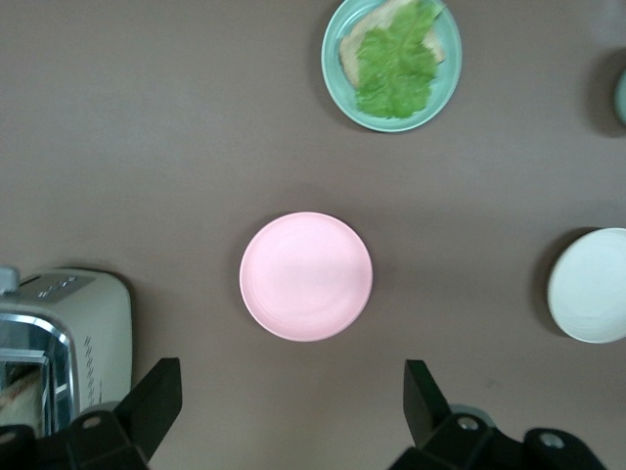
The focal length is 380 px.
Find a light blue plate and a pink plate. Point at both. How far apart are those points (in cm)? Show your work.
Light blue plate: pixel (331, 66), depth: about 53.0 cm
Pink plate: pixel (305, 274), depth: about 59.2 cm
Gap in the image plane: about 30.0 cm
Depth gap = 59.2 - 53.0 = 6.2 cm
Distance = sqrt(gap in the image plane^2 + depth gap^2) = sqrt(30.0^2 + 6.2^2) = 30.6 cm
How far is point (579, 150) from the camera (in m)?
0.602
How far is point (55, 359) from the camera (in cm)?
40.3
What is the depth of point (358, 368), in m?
0.632
